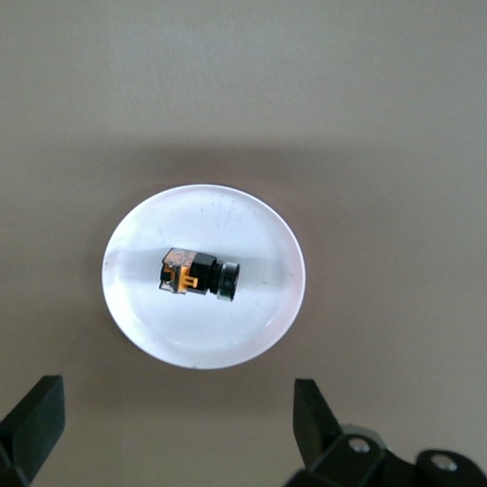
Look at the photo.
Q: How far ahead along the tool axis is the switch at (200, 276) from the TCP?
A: Approx. 17.5 cm.
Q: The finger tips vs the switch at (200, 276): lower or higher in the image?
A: Lower.
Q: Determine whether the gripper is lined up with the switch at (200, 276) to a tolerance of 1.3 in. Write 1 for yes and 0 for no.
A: 1
